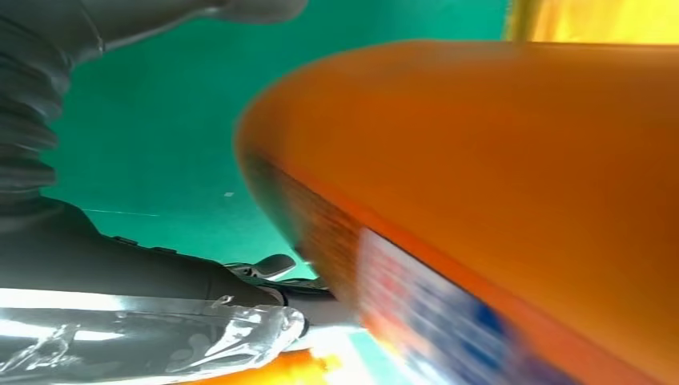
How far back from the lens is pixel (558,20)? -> Depth: 14 centimetres.
